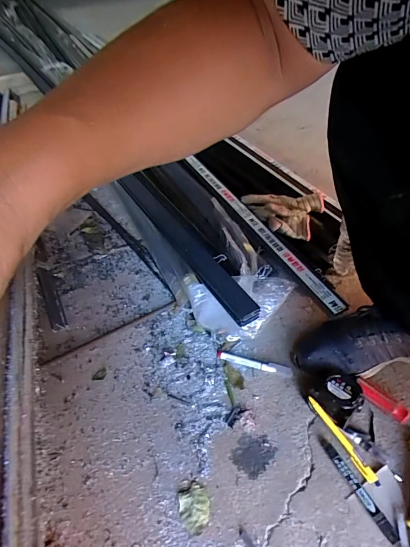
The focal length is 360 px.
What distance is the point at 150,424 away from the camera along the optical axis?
0.564 meters

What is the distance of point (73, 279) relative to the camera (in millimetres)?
811

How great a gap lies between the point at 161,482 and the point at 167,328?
0.890 feet

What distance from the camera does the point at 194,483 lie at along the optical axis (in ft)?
1.629

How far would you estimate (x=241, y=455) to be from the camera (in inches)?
20.49

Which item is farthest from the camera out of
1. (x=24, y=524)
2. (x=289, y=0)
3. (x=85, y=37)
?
(x=85, y=37)

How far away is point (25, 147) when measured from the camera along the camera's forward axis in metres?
0.173

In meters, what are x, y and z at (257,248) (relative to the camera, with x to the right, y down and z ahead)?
(0.116, -0.055, 0.795)

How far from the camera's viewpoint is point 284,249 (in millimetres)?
747

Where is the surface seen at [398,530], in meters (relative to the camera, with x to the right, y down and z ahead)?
(0.237, 0.315, 0.437)

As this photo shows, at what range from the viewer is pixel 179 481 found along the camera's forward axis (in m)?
0.500

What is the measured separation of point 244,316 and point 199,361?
13.4 centimetres

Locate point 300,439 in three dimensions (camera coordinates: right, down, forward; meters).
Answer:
(0.141, 0.246, 0.531)

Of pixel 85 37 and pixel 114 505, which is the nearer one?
pixel 114 505

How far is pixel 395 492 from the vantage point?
18.60 inches

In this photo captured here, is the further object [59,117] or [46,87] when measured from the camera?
[46,87]

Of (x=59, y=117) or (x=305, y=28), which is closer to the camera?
(x=59, y=117)

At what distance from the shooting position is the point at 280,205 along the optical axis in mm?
830

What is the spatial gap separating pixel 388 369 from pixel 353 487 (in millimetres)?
206

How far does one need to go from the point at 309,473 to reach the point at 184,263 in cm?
39.3

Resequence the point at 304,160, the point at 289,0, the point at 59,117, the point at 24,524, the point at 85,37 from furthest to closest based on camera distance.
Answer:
1. the point at 85,37
2. the point at 304,160
3. the point at 289,0
4. the point at 59,117
5. the point at 24,524

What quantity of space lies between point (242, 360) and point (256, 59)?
484mm

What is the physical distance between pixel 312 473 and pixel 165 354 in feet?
0.980
